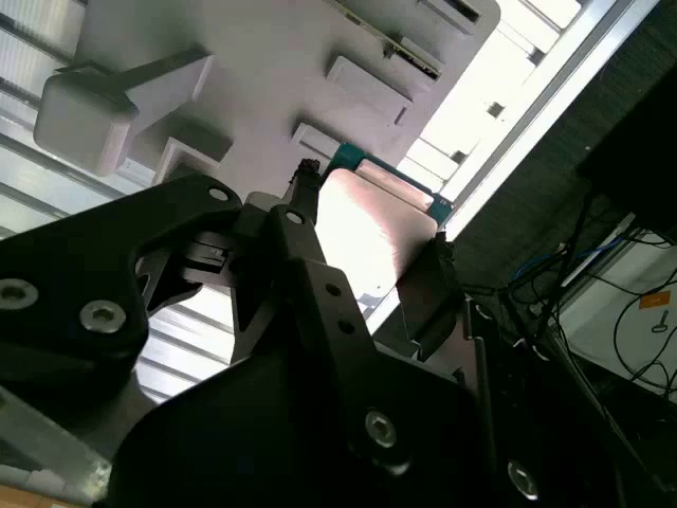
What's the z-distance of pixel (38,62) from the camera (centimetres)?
19.8 centimetres.
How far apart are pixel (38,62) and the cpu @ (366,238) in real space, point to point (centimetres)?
18.1 centimetres.
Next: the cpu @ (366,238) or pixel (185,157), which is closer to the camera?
The cpu @ (366,238).
